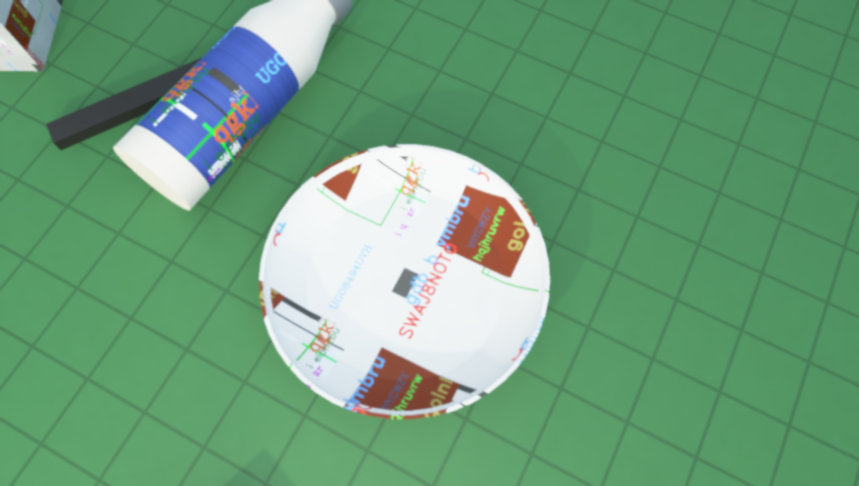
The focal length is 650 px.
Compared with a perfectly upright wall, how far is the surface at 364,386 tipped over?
58 degrees
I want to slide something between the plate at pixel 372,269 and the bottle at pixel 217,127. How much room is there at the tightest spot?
3.9 cm
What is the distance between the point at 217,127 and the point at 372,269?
10.7 cm
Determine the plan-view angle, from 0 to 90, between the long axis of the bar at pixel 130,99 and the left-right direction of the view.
29 degrees
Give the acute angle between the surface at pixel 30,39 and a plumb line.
0 degrees
